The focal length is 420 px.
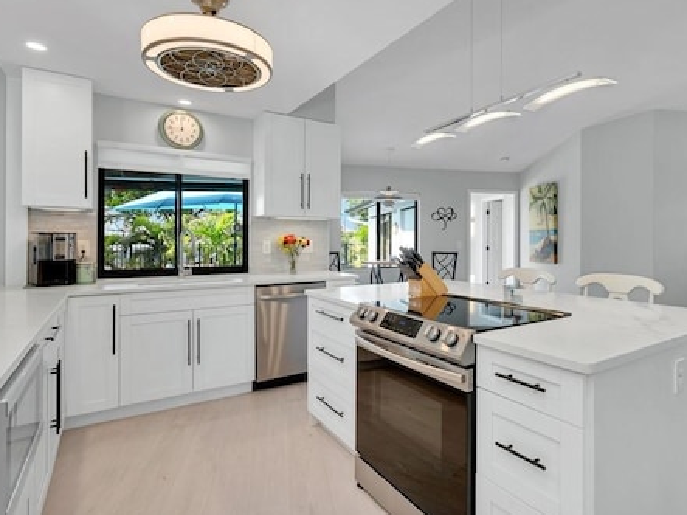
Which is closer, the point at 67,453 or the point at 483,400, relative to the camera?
the point at 483,400

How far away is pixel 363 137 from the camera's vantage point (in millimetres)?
5969

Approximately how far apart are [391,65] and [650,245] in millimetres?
3923

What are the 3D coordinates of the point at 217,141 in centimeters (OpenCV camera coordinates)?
(-112, -106, 385)

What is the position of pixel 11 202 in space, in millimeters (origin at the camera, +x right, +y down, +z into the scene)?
(-2350, -401, 3146)

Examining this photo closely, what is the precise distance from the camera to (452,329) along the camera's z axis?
1.50m

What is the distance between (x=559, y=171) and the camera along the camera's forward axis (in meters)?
6.42

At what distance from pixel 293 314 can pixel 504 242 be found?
19.6ft

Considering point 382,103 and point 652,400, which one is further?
point 382,103

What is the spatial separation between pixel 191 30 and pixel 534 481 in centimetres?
208

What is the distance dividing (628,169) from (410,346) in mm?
5266

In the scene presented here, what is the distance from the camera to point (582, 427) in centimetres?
111

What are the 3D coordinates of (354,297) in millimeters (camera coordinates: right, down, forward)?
(73, 227, 2440)

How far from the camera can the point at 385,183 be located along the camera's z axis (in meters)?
7.37

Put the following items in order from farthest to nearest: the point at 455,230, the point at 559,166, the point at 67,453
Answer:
the point at 455,230, the point at 559,166, the point at 67,453

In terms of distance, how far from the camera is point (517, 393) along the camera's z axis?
4.25 feet

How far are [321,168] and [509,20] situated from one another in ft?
6.85

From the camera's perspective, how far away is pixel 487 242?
8650 millimetres

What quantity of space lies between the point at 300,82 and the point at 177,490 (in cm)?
269

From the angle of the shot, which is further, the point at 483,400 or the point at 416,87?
the point at 416,87

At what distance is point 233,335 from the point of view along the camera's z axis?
11.1ft

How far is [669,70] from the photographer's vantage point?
4221 millimetres

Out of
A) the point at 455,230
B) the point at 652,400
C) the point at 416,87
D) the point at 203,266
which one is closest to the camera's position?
the point at 652,400
